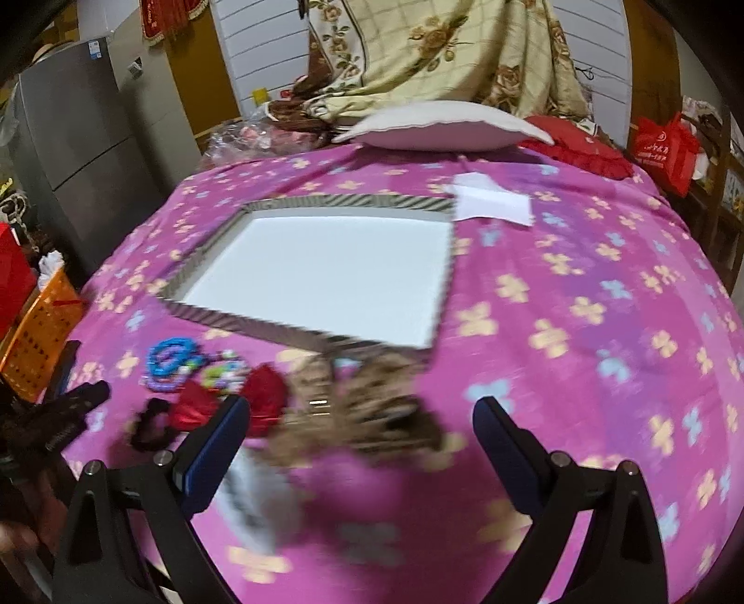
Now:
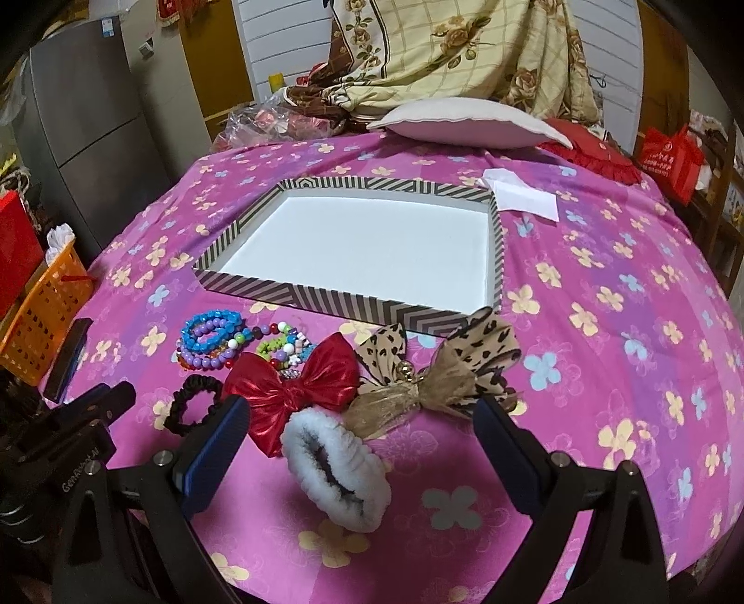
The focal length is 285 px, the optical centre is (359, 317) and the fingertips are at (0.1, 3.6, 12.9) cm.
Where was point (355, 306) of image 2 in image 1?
[291, 335]
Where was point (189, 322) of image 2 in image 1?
[154, 348]
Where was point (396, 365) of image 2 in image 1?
[316, 398]
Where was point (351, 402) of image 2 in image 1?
[273, 431]
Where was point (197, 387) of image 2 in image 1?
[156, 409]
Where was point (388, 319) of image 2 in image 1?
[321, 347]
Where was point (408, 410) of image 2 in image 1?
[324, 444]
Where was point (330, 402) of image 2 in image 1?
[256, 430]
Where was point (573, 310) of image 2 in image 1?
[537, 328]
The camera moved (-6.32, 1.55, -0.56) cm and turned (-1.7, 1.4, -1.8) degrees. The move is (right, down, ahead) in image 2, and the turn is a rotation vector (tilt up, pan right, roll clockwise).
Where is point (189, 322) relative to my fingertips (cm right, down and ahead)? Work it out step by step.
Same point in image 1: (154, 348)
Lens distortion: too large to triangulate
Depth ≈ 26.8 cm
Right of the camera ≈ -18.3 cm
Down from the camera ≈ 0.5 cm
From the fingertips = (right, down, depth) − fingertips = (-18.3, 0.5, 26.8) − (0.1, 3.6, 12.9) = (-18.4, -3.1, 13.9) cm
Would closing now pinch that exact spot? no
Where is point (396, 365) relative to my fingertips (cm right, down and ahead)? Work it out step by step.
Same point in image 1: (316, 398)
Lens distortion: small
Without the rotation = (316, 398) rotated by (1.7, -1.4, 1.8) degrees = (307, 388)
Disparity in x = 307 − 396 = -89 px
Pixels from centre = 307 − 359 = -52 px
Depth = (focal length × move right − pixels from centre × move ahead) ÷ disparity = (285 × (-6.32) − (-52) × (-0.56)) ÷ (-89) = (-1801.2 − 29.12) ÷ (-89) = -1830.32 ÷ (-89) = 20.6 cm
Right of the camera = (x − centre x) × depth ÷ focal length = (396 − 359) × 20.6 ÷ 285 = 2.7 cm
Down from the camera = (y − centre y) × depth ÷ focal length = (365 − 317) × 20.6 ÷ 285 = 3.5 cm
From the fingertips = (right, down, depth) − fingertips = (2.7, 3.5, 20.6) − (0.1, 3.6, 12.9) = (2.6, -0.1, 7.7) cm
Would closing now pinch that exact spot? no
